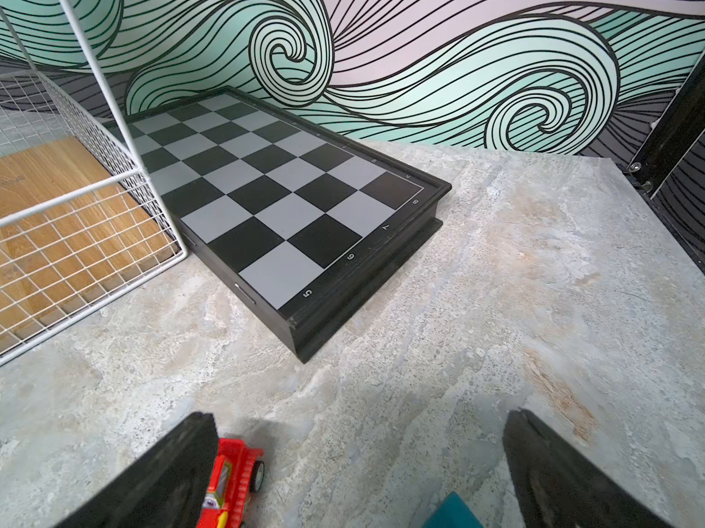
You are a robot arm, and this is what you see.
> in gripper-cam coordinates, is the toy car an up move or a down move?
down
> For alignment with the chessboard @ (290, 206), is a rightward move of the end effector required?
nope
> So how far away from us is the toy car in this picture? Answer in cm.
14.8 cm
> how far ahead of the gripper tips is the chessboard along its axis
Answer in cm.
18.6 cm
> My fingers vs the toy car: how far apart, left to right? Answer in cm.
5.5 cm to the left
